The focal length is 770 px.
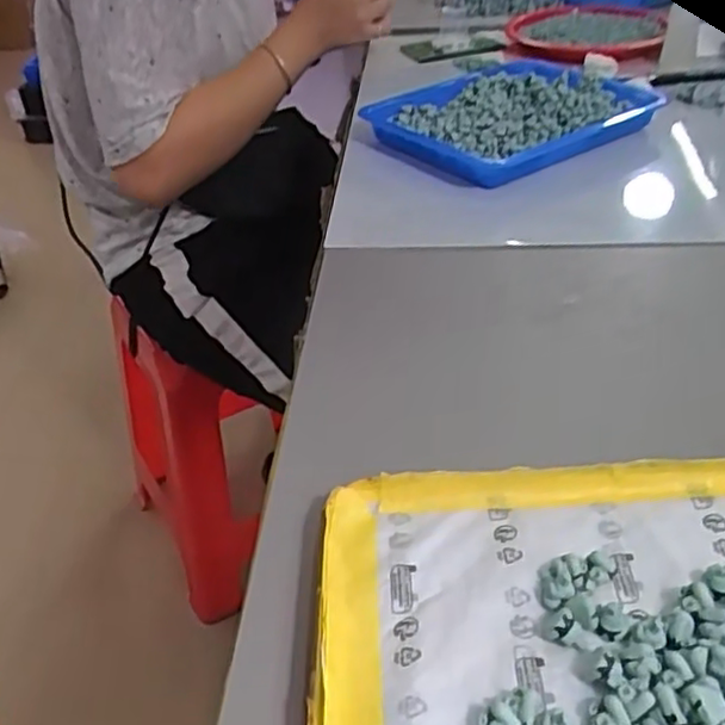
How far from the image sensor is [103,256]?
0.967 metres

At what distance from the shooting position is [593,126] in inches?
24.58

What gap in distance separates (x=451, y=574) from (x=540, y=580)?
0.110 ft

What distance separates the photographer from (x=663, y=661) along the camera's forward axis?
0.255 m

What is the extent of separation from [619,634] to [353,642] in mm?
93

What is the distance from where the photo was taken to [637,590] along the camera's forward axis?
0.944 feet

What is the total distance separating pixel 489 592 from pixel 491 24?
901 millimetres

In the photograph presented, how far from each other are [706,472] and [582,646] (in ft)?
0.327

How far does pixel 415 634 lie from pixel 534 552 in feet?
0.197

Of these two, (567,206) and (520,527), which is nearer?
(520,527)

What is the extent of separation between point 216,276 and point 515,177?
1.538 ft

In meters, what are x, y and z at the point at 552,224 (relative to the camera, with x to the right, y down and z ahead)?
(0.156, -0.113, 0.633)

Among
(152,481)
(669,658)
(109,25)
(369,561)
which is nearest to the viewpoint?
(669,658)

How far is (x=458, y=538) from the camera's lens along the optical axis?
311 millimetres

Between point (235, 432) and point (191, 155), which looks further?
point (235, 432)

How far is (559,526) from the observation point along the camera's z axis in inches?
12.28

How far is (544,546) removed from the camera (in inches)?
11.93

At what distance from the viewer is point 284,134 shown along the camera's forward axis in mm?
906

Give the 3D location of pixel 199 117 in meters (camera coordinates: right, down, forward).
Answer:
(-0.167, -0.251, 0.792)

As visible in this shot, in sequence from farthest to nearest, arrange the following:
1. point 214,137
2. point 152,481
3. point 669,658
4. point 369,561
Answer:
1. point 152,481
2. point 214,137
3. point 369,561
4. point 669,658

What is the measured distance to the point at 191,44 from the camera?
78.1 cm

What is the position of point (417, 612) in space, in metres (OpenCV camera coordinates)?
(0.020, 0.092, 0.283)

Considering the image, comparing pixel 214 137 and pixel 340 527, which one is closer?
pixel 340 527
